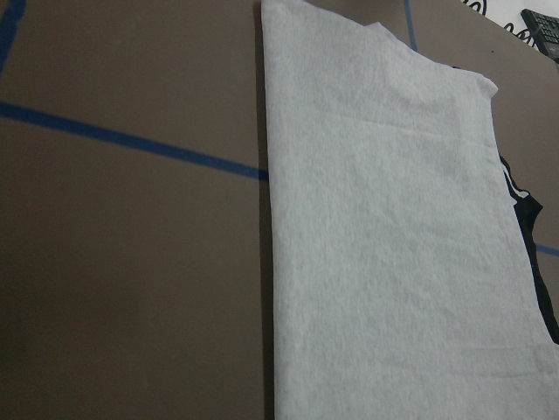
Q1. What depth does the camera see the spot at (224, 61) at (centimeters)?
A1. The distance between the lens and the spot at (224, 61) is 34 cm.

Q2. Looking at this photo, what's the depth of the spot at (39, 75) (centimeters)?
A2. The estimated depth of the spot at (39, 75) from the camera is 26 cm.

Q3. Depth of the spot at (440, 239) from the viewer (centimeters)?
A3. The photo places the spot at (440, 239) at a depth of 40 cm.

